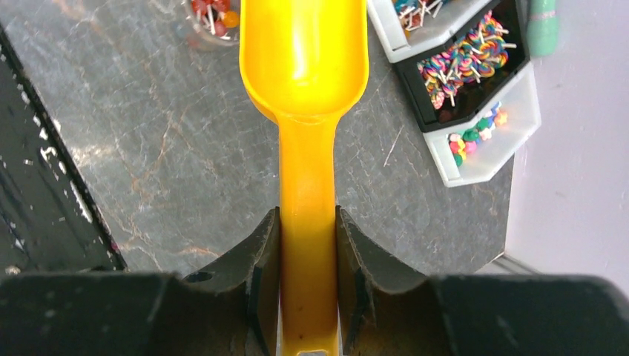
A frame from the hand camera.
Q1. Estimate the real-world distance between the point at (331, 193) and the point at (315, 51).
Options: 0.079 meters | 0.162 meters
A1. 0.079 meters

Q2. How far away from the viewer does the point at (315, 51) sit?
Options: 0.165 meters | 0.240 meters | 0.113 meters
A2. 0.165 meters

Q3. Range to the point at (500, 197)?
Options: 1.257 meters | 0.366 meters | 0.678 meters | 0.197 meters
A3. 0.678 meters

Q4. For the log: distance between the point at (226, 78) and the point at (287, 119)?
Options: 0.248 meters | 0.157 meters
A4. 0.248 meters

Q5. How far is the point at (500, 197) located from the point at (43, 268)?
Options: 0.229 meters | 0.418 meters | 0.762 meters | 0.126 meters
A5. 0.762 meters

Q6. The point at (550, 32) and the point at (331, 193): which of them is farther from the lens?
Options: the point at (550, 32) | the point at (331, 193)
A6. the point at (550, 32)

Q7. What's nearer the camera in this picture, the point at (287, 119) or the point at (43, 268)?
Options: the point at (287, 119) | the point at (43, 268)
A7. the point at (287, 119)

